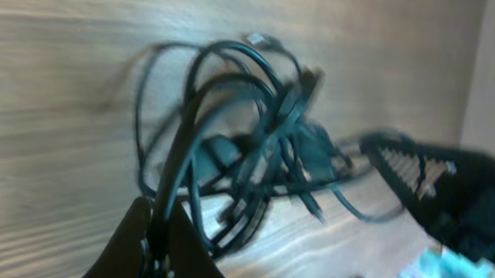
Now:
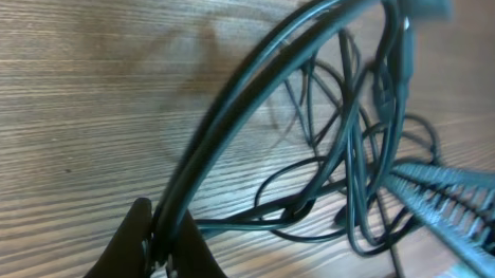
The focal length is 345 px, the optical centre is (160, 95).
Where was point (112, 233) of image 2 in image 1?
[73, 265]
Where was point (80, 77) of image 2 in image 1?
[34, 115]
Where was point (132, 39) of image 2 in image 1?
[85, 75]
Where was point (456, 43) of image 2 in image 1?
[395, 60]
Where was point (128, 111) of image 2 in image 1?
[84, 144]
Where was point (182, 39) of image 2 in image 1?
[134, 72]
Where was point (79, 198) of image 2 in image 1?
[38, 233]
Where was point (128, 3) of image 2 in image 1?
[79, 42]
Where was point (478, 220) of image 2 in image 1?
moved
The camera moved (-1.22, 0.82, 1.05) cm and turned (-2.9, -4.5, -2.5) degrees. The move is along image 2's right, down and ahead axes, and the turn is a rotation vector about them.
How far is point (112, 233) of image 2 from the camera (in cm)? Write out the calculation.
Match in image 1: (73, 265)
Lens distortion: small
Without the rotation = (73, 265) rotated by (2.9, 4.5, 2.5) degrees = (96, 238)
Disparity in x = 96 - 112 = -16 px
Pixels from centre = 96 - 160 = -64 px
Depth = (focal length × move right - pixels from centre × move ahead) / disparity = (345 × (-1.22) - (-64) × 1.05) / (-16) = (-420.9 - (-67.2)) / (-16) = -353.7 / (-16) = 22.1 cm
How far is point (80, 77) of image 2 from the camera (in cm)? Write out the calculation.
Match in image 1: (34, 115)
Lens distortion: small
Without the rotation = (34, 115) rotated by (2.9, 4.5, 2.5) degrees = (64, 92)
Disparity in x = 64 - 80 = -16 px
Pixels from centre = 64 - 160 = -96 px
Depth = (focal length × move right - pixels from centre × move ahead) / disparity = (345 × (-1.22) - (-96) × 1.05) / (-16) = (-420.9 - (-100.8)) / (-16) = -320.1 / (-16) = 20.0 cm
